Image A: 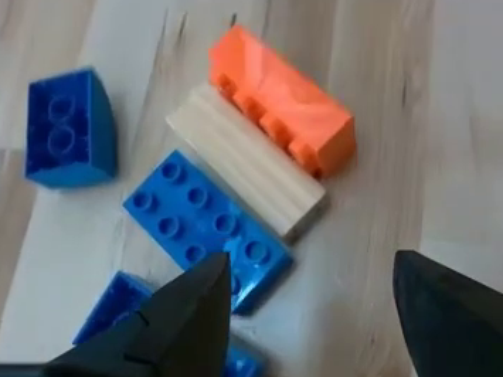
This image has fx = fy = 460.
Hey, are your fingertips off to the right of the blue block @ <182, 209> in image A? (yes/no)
Yes
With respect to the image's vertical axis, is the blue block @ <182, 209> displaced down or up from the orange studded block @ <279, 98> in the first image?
Down
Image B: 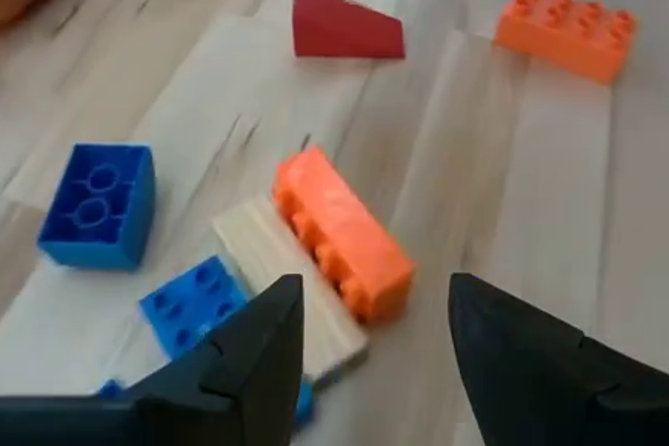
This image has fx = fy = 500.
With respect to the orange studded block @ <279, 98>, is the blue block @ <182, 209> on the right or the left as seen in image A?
Left
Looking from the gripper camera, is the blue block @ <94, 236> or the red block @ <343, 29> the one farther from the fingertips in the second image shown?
The red block
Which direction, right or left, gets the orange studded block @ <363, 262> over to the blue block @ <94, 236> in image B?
Left
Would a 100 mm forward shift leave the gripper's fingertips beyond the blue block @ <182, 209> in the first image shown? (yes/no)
Yes
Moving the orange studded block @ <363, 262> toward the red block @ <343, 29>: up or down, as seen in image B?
Up
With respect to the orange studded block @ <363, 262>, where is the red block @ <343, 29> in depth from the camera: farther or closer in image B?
Farther
